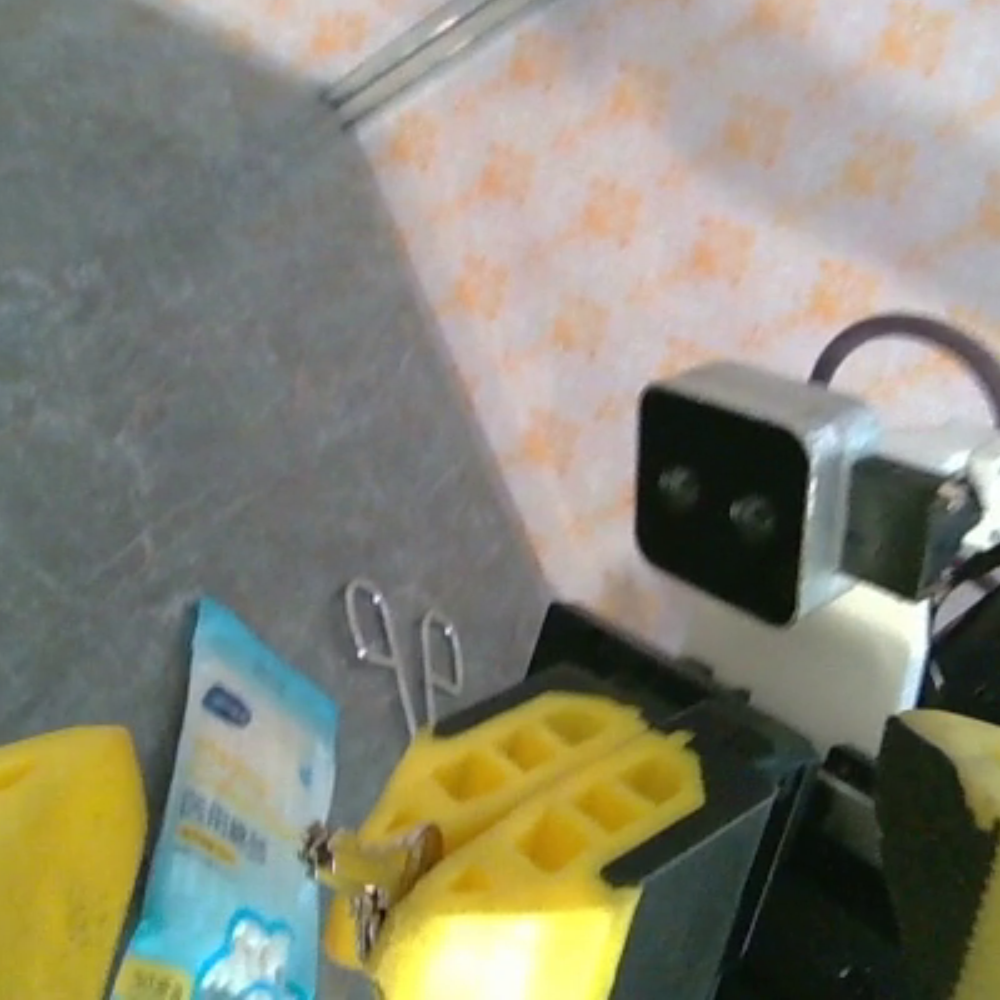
**Question:** Need the vertical delta between the gripper's pointing axis and the blue packet at <228, 926> in end-effector coordinates.
A: 9.1 inches up
B: 9.1 inches down
**Answer:** B

**Question:** For alignment with the blue packet at <228, 926>, would you move the gripper left or right?
A: left
B: right
**Answer:** A

**Question:** In the approach direction, what's the distance between the fingertips and the blue packet at <228, 926>?
A: 2.7 inches
B: 5.8 inches
**Answer:** B

